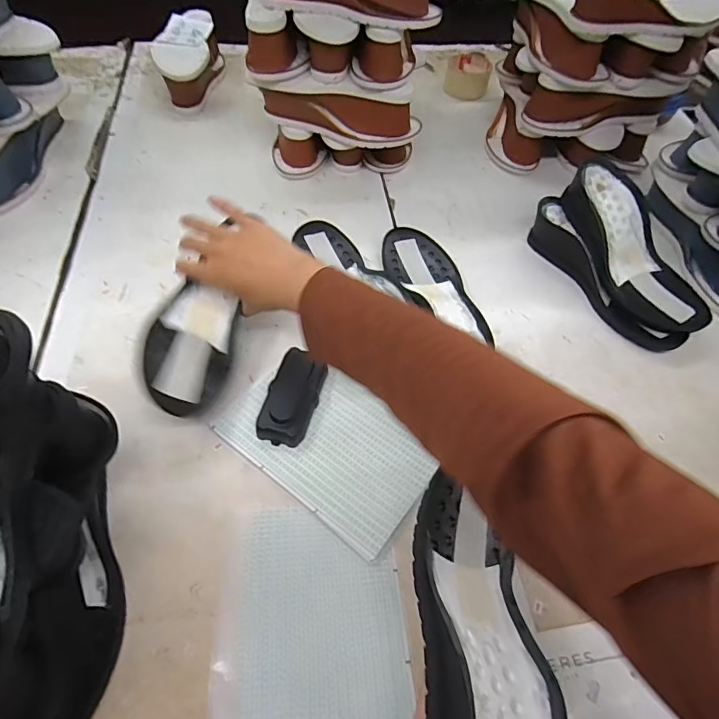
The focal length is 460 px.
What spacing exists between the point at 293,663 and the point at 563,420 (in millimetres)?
285

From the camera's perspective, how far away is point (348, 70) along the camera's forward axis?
0.643 meters

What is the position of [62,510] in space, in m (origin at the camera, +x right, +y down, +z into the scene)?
(-0.196, 0.100, 0.306)

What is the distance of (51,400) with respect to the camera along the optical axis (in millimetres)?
331

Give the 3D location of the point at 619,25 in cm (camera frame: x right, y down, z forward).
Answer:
(34.2, -44.1, 61.2)

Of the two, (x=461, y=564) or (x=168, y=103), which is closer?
(x=461, y=564)

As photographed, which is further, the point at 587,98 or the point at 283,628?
the point at 587,98

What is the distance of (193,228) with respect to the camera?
18.74 inches

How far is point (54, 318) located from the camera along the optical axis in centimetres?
53.6

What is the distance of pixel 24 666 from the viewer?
26.6 cm

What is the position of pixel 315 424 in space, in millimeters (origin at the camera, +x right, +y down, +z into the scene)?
(-46, 67, 479)

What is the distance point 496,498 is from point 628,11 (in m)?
0.666

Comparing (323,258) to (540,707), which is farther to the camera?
(323,258)

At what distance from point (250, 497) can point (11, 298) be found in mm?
380

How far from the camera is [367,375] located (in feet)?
1.221

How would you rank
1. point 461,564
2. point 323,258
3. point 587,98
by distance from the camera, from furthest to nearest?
point 587,98
point 323,258
point 461,564

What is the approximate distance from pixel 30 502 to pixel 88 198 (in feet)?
1.749

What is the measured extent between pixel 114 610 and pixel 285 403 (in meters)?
0.220

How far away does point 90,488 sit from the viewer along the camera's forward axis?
375 mm

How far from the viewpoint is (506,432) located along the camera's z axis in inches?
11.00

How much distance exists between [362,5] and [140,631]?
71.8cm

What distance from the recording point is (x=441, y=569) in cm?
33.3

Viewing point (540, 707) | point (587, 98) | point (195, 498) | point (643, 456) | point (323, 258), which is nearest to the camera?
point (643, 456)
